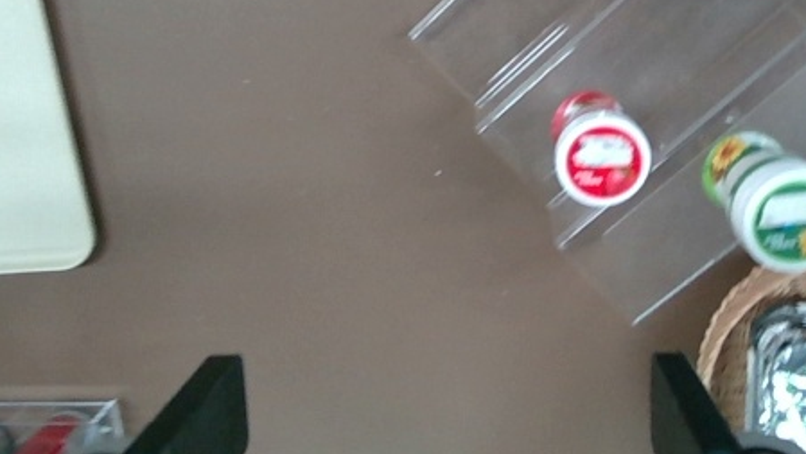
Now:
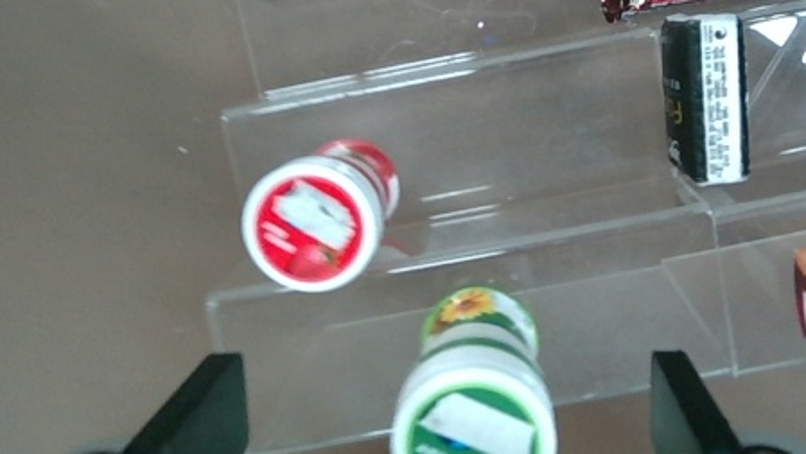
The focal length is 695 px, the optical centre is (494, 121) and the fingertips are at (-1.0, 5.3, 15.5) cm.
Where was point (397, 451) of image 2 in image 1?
[753, 249]
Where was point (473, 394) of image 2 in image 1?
[781, 192]
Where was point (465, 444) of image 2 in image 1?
[792, 222]
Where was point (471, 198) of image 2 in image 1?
[671, 86]
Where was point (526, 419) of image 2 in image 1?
out of view
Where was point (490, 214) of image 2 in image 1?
[694, 89]
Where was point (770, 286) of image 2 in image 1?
out of view
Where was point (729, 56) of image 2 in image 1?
out of view
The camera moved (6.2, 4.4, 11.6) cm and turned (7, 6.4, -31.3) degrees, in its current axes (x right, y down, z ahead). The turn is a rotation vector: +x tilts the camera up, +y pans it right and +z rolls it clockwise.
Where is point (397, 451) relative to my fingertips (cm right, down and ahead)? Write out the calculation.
Same point in image 1: (753, 249)
Lens distortion: small
With the camera's turn undone = (753, 249) rotated by (-7, -6.4, 31.3) degrees = (553, 429)
Parallax in x = 553 - 397 = 156 px
Pixels from centre = 553 - 494 = 59 px
Depth = (focal length × move right - pixels from centre × move ahead) / parallax = (695 × 6.2 - 59 × 11.6) / 156 = (4309 - 684.4) / 156 = 3624.6 / 156 = 23.2 cm
Right of the camera = (x - centre x) × depth / focal length = (397 - 494) × 23.2 / 695 = -3.2 cm
Down from the camera = (y - centre y) × depth / focal length = (451 - 121) × 23.2 / 695 = 11.0 cm
Offset = (right, down, depth) - fingertips = (-3.2, 11.0, 23.2) - (-1.0, 5.3, 15.5) = (-2.2, 5.7, 7.7) cm
Between the fingers? no
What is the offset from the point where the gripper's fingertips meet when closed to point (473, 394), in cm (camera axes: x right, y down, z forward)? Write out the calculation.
Same point in image 1: (781, 192)
Lens distortion: small
With the camera's turn undone = (781, 192) rotated by (-7, -6.4, 31.3) degrees = (605, 391)
Parallax in x = 605 - 473 = 132 px
Pixels from centre = 605 - 494 = 111 px
Depth = (focal length × move right - pixels from centre × move ahead) / parallax = (695 × 6.2 - 111 × 11.6) / 132 = (4309 - 1287.6) / 132 = 3021.4 / 132 = 22.9 cm
Right of the camera = (x - centre x) × depth / focal length = (473 - 494) × 22.9 / 695 = -0.7 cm
Down from the camera = (y - centre y) × depth / focal length = (394 - 121) × 22.9 / 695 = 9.0 cm
Offset = (right, down, depth) - fingertips = (-0.7, 9.0, 22.9) - (-1.0, 5.3, 15.5) = (0.3, 3.7, 7.4) cm
Between the fingers? no
